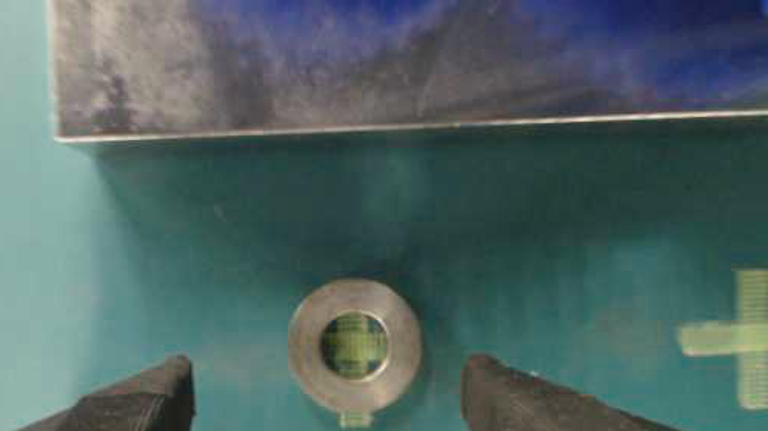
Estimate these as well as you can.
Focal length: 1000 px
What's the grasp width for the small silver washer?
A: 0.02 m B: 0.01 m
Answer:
A
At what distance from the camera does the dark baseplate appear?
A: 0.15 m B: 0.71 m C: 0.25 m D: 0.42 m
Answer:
A
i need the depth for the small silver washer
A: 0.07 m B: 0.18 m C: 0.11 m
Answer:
B
